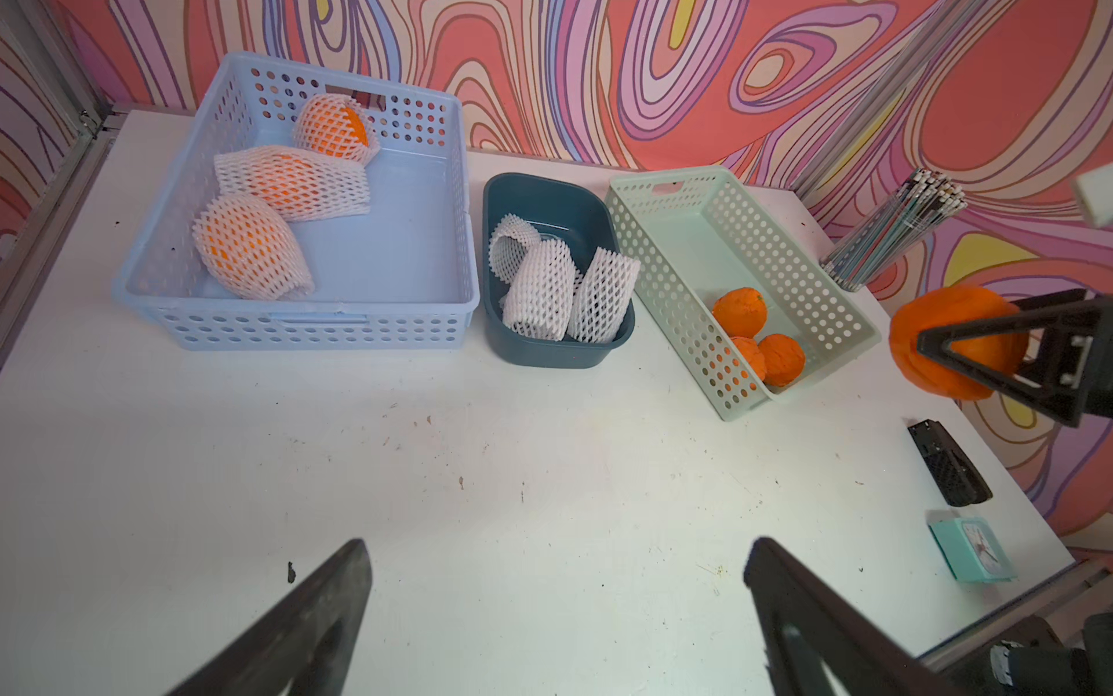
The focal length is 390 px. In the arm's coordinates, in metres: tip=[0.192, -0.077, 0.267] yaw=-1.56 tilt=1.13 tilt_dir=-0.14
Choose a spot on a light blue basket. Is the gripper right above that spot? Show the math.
Light blue basket: at (392, 262)
Where the gripper would land: (455, 622)
Offset right in the image ≈ -0.121 m
Offset up in the image ≈ 0.319 m
Image right, in the arm's axes = (cos(yaw), sin(yaw)) = (cos(-1.56), sin(-1.56)) = (0.011, -1.000)
Image up, in the arm's axes = (-sin(yaw), cos(yaw)) = (1.000, 0.011)
Move = offset right × image right + offset up × image up = -0.121 × (0.011, -1.000) + 0.319 × (1.000, 0.011) = (0.318, 0.125) m
Goal = tip + move = (0.192, -0.077) + (0.318, 0.125) = (0.510, 0.048) m
Length of the move = √(0.318² + 0.125²) = 0.342 m
Lined up (within 0.02 m)? 0.342 ≥ 0.02, so no
